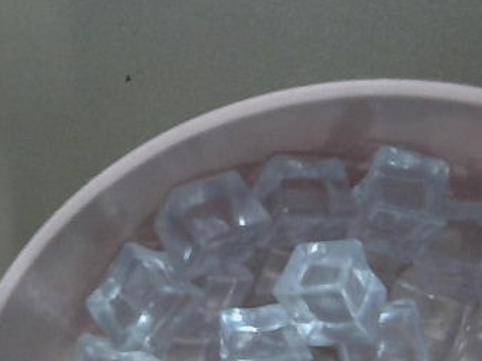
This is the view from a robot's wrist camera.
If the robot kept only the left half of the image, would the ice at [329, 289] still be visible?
no
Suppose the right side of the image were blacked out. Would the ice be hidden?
yes
